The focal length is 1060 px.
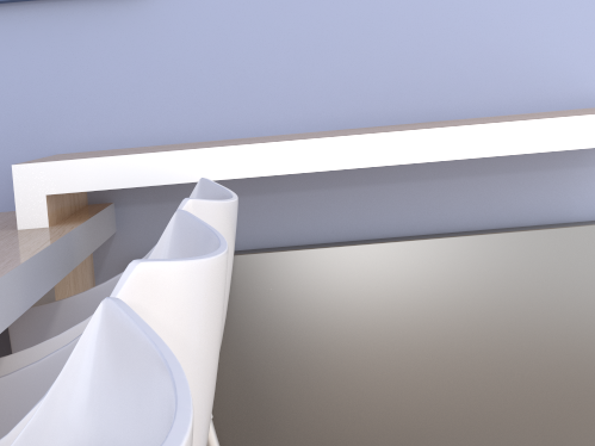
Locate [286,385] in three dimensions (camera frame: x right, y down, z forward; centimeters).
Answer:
(-3, 36, 240)

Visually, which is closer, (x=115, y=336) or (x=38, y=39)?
(x=115, y=336)

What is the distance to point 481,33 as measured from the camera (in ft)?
7.90

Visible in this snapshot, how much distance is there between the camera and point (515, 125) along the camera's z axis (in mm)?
1971

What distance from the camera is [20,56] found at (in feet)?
7.79

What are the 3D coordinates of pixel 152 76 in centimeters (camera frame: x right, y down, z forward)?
(-33, -33, 239)

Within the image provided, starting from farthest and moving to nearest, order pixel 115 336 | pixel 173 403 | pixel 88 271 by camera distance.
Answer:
pixel 88 271 → pixel 115 336 → pixel 173 403

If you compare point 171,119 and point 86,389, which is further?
point 171,119

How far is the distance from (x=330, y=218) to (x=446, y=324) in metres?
0.35

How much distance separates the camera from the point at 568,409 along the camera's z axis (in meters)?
2.43

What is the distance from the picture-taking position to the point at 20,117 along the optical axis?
2.39 metres

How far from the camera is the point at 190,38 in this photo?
2385 mm

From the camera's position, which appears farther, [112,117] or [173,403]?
[112,117]

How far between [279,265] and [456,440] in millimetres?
554

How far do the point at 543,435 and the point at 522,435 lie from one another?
5 centimetres

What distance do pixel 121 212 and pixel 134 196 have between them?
0.05m

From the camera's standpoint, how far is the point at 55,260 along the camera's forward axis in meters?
1.70

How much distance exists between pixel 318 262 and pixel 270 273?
0.36ft

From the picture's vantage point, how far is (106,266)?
2433 mm

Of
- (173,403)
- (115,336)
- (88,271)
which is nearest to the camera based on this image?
(173,403)

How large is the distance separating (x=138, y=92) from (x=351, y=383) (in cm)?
81

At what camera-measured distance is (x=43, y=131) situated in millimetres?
2394

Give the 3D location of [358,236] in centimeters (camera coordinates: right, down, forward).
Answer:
(14, 3, 245)
